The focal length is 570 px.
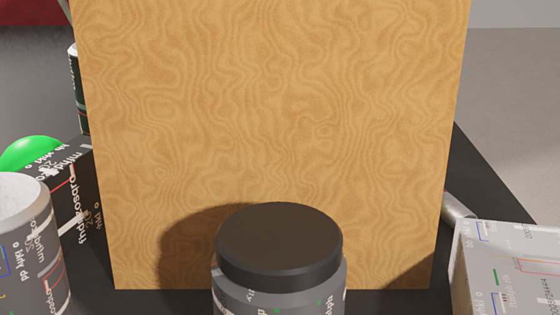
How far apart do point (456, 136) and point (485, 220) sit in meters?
0.268

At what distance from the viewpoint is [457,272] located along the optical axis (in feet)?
1.282

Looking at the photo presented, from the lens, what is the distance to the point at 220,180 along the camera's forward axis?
0.380 meters

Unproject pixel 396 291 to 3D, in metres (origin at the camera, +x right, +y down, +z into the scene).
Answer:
(0.085, 0.098, 0.418)

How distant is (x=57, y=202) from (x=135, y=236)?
0.080 metres

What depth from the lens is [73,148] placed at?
46.6cm

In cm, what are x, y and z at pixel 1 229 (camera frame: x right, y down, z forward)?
(-13.5, 3.5, 27.8)

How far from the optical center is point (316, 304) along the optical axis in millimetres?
292

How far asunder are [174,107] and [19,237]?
0.119 meters

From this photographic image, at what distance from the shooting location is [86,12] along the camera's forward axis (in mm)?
330

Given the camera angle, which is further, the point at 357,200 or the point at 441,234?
the point at 441,234

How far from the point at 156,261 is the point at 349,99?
18.0 centimetres

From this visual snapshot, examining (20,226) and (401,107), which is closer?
(20,226)

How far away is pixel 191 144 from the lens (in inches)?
14.48

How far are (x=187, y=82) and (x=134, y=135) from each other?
2.02 inches

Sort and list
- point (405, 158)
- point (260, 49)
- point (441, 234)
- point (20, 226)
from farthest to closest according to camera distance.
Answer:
point (441, 234) → point (405, 158) → point (260, 49) → point (20, 226)

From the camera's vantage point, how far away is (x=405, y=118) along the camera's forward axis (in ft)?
1.180

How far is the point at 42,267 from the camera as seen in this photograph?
0.990ft

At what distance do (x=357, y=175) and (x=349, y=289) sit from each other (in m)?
0.095

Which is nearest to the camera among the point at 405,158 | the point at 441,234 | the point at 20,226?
the point at 20,226

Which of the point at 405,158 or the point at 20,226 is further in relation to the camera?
the point at 405,158

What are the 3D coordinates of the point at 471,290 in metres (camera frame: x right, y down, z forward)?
(0.115, 0.080, 0.343)

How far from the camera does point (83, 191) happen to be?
0.461 metres
